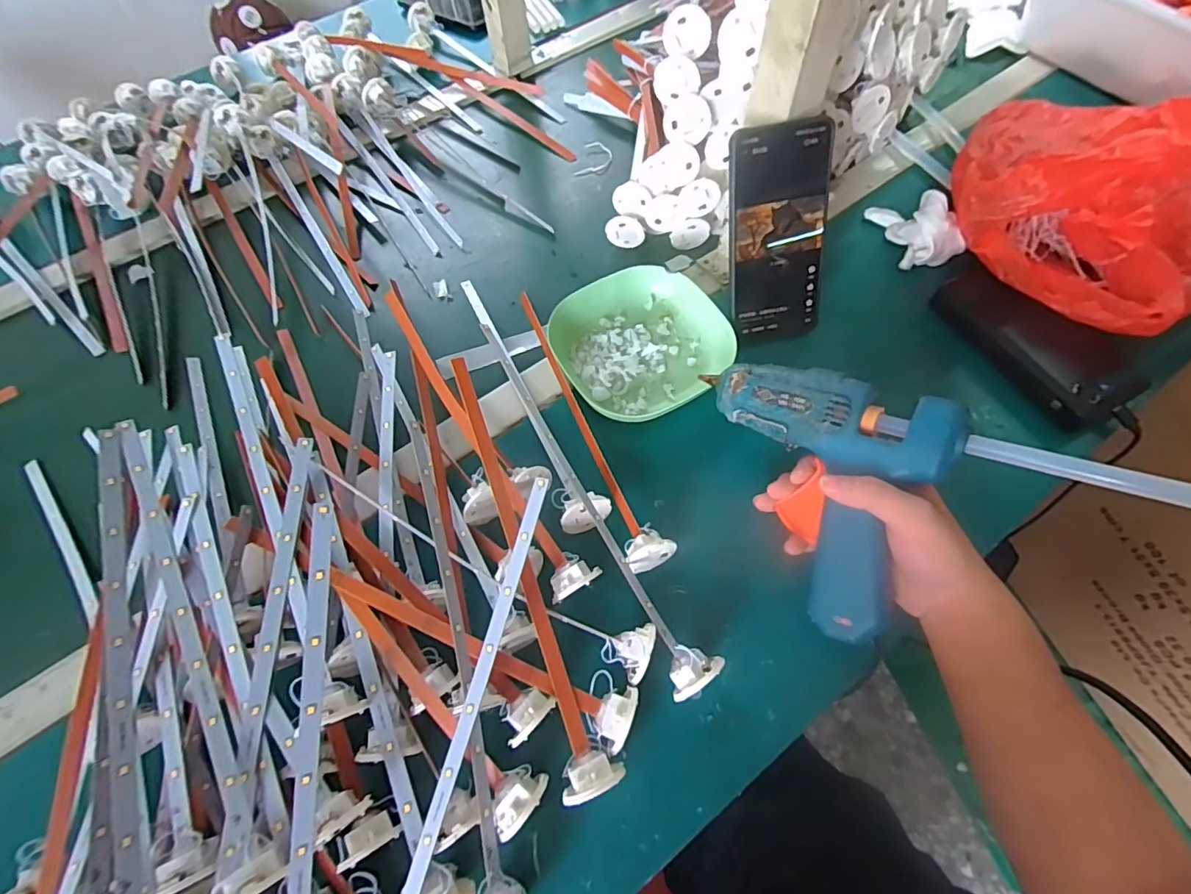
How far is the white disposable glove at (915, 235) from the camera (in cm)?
50.3
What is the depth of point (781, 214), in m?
0.425
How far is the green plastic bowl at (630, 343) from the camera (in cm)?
46.7
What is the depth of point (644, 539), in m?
0.426
